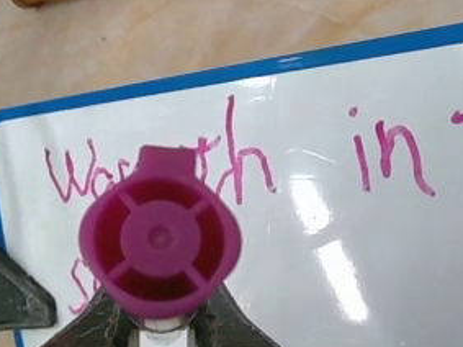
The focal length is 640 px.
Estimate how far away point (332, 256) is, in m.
0.22
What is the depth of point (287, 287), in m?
0.23
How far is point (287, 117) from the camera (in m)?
0.22
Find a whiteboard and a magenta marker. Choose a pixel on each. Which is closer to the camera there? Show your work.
Whiteboard: pixel (444, 254), depth ≈ 19.5 cm
Magenta marker: pixel (161, 239), depth ≈ 7.7 cm
Comparison: 7.7 < 19.5
Closer to the camera: magenta marker
